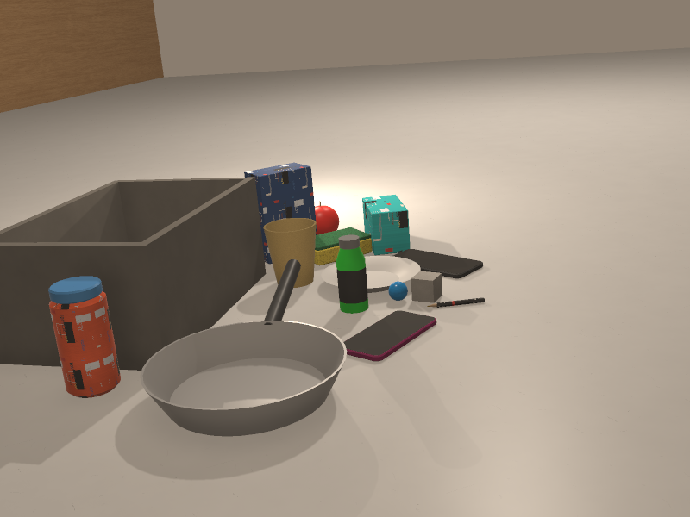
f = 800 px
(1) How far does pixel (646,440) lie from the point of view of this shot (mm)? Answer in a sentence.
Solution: I'd estimate 788 mm.
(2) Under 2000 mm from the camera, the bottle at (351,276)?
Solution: yes
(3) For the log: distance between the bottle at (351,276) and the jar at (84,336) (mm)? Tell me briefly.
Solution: Close to 385 mm.
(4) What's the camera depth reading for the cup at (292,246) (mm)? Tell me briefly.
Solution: Roughly 1266 mm from the viewpoint.
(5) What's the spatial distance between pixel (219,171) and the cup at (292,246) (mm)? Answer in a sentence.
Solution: I get 1102 mm.
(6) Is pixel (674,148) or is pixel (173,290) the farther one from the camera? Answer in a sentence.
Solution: Pixel (674,148) is further.
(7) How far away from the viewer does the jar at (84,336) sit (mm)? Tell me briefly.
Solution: Around 944 mm.
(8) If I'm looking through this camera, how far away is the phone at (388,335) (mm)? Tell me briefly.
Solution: Somewhere near 1062 mm.
